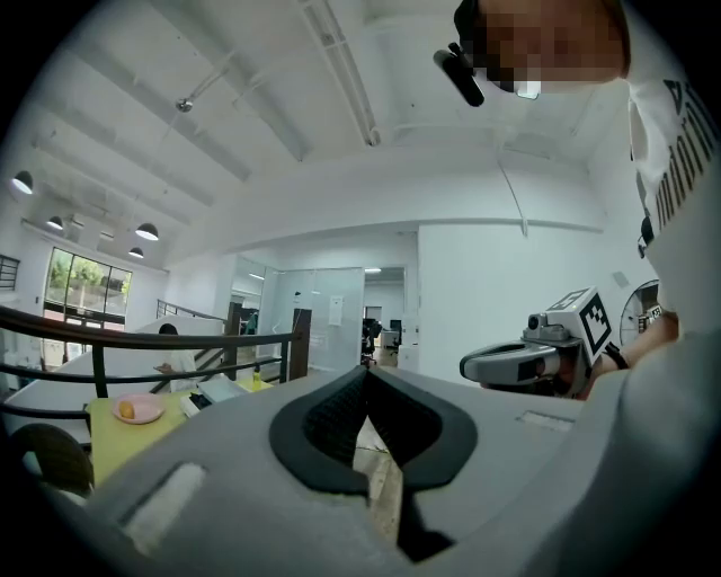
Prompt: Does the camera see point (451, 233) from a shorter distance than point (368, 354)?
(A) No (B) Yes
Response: (B) Yes

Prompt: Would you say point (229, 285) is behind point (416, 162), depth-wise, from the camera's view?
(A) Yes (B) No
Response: (A) Yes

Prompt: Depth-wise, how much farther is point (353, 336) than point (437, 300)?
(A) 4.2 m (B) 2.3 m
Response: (B) 2.3 m

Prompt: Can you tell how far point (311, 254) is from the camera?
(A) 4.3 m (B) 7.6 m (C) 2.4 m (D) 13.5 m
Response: (A) 4.3 m

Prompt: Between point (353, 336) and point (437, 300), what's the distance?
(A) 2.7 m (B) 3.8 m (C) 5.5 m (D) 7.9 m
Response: (A) 2.7 m

